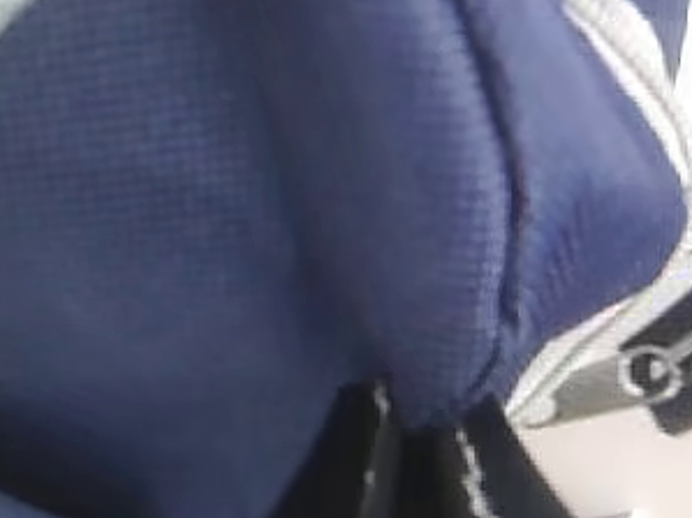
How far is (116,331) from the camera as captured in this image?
127mm

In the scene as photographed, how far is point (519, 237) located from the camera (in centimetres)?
10.7

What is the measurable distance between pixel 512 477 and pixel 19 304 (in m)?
0.059

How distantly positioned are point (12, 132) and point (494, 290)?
0.162 ft

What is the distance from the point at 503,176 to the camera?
10.4 cm

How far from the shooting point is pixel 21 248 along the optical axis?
12.1 centimetres

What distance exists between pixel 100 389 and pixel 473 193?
5.3 centimetres

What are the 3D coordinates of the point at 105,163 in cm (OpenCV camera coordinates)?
(-2.4, -1.0, 11.4)

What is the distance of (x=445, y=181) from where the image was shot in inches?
4.09

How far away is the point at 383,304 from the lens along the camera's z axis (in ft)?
0.371

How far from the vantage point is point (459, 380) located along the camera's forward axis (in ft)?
0.358

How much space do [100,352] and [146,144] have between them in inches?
1.08

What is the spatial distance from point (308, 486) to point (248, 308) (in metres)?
0.032

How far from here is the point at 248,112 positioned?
4.47 inches

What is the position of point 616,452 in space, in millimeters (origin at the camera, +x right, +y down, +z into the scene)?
(356, 253, 1511)

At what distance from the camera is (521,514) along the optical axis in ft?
0.298

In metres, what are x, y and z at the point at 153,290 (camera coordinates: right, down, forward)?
(-0.021, 0.003, 0.124)
